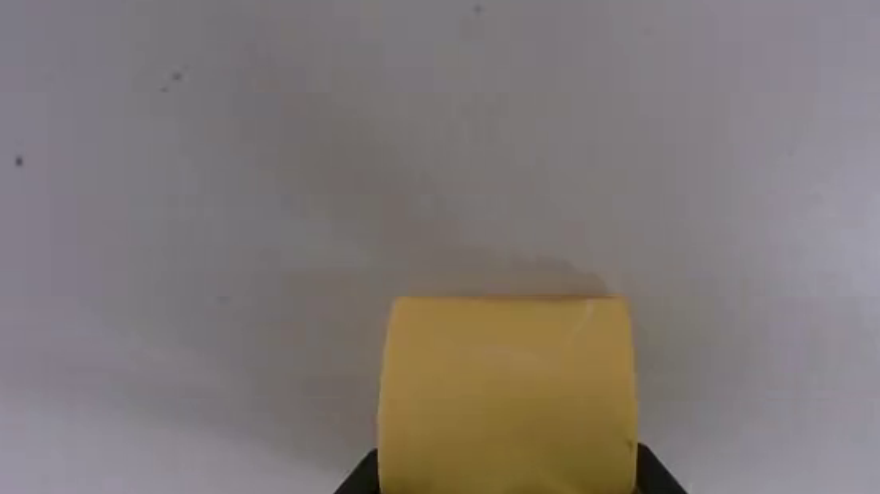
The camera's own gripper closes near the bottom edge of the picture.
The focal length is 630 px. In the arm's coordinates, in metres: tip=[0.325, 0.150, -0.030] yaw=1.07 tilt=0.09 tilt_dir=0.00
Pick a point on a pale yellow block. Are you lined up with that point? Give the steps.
Pale yellow block: pixel (507, 405)
Where the gripper would land: (516, 481)
Offset right in the picture: about -0.001 m
Offset up in the picture: about 0.022 m
Picture right, in the arm's axes = (cos(yaw), sin(yaw)) = (cos(1.07), sin(1.07)) = (0.480, 0.877)
Picture up, in the arm's axes = (-sin(yaw), cos(yaw)) = (-0.877, 0.480)
Move = offset right * picture right + offset up * picture up = -0.001 * (0.480, 0.877) + 0.022 * (-0.877, 0.480) = (-0.020, 0.010) m
Goal = tip + move = (0.325, 0.150) + (-0.020, 0.010) = (0.305, 0.160) m
Distance to move = sqrt((-0.020)^2 + 0.010^2) = 0.022 m
Lined up (within 0.02 m)? 0.022 >= 0.02, so no
